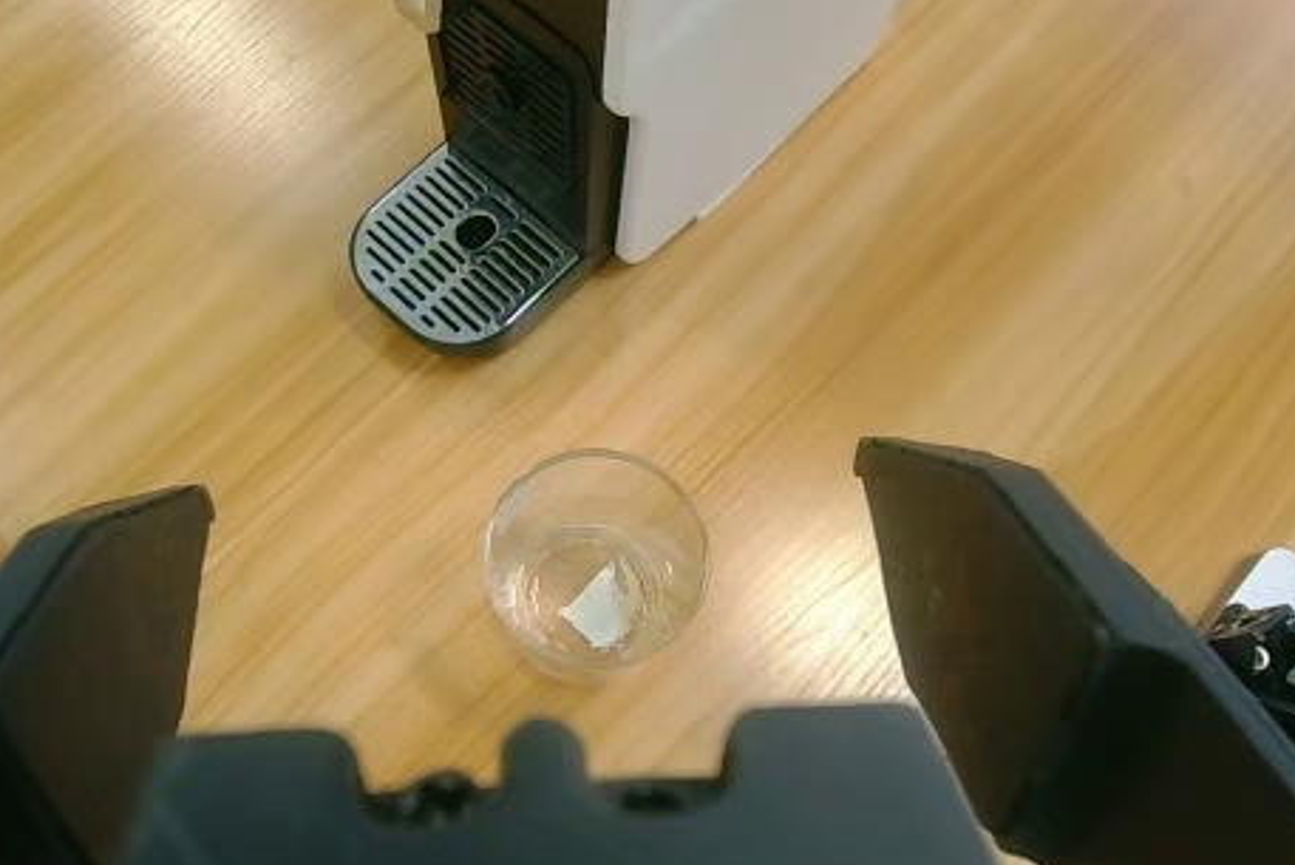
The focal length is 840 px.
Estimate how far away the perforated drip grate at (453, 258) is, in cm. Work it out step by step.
Actual size ≈ 7.4 cm
Edge pixels: (396, 316), (514, 198)
Apparent size = sqrt((514 - 396)^2 + (316 - 198)^2) = 167 px
Depth = focal length * actual size / apparent size = 840 * 7.4 / 167 = 37.2 cm
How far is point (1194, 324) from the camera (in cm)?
37.0
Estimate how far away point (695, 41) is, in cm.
27.2
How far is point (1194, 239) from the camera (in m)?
0.381
